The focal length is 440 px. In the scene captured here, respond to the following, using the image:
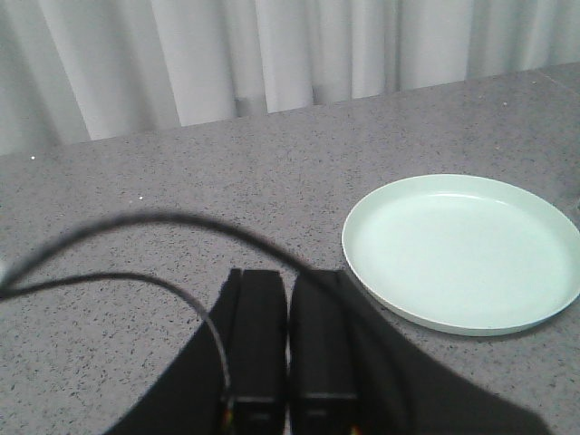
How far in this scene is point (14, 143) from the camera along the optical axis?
66.5cm

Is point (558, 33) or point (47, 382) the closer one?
point (47, 382)

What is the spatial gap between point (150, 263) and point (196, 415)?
369 millimetres

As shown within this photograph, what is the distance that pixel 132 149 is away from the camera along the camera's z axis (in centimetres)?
61.2

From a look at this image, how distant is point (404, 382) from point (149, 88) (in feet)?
2.198

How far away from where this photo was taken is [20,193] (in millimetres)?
548

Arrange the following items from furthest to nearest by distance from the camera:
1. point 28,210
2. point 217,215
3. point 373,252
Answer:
point 28,210, point 217,215, point 373,252

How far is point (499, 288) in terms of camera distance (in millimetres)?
337

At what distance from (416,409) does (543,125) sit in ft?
1.841

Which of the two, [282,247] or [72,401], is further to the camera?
[282,247]

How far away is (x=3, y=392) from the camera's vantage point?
318mm

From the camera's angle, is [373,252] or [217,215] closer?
[373,252]

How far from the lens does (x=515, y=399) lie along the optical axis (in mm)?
271

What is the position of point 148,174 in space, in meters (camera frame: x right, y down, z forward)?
(-0.176, -0.028, 0.551)

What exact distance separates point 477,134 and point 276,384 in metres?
0.521

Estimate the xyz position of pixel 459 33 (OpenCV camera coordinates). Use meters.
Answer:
(0.238, -0.232, 0.631)

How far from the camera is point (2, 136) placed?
651 mm

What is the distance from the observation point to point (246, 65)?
667 millimetres

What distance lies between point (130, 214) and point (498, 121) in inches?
17.68

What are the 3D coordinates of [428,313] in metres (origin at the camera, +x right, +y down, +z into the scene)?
(0.100, 0.085, 0.326)

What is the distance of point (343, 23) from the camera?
629 mm

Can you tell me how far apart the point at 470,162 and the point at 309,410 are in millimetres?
459

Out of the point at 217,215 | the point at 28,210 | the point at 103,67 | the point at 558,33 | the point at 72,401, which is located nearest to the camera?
the point at 72,401
